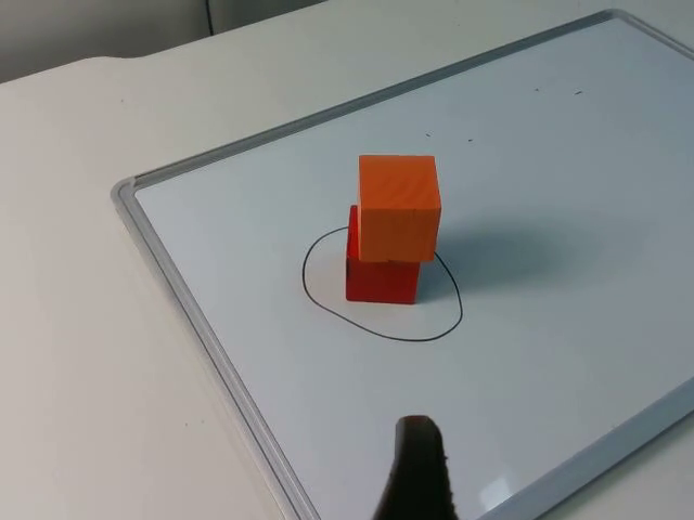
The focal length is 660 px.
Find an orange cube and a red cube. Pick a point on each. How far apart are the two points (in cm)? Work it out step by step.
Orange cube: at (398, 184), depth ≈ 41.1 cm
Red cube: at (380, 282), depth ≈ 46.0 cm
Difference across the image ≈ 6.2 cm
Depth difference = 46.0 − 41.1 = 4.9 cm
Distance = √(difference across the image² + depth difference²) = √(6.2² + 4.9²) = 7.9 cm
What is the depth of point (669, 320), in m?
0.469
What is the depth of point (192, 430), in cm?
41.8
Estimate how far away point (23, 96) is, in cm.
66.4
